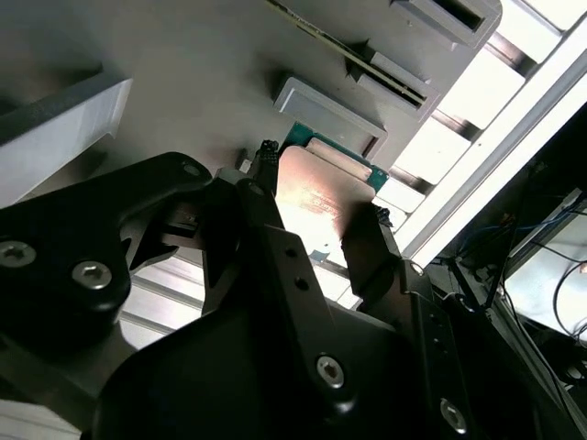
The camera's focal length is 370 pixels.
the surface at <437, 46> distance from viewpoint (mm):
170
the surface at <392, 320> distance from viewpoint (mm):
99
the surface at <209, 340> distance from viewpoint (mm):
66
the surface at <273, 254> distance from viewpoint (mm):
83
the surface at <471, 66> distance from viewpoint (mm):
182
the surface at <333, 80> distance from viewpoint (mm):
179
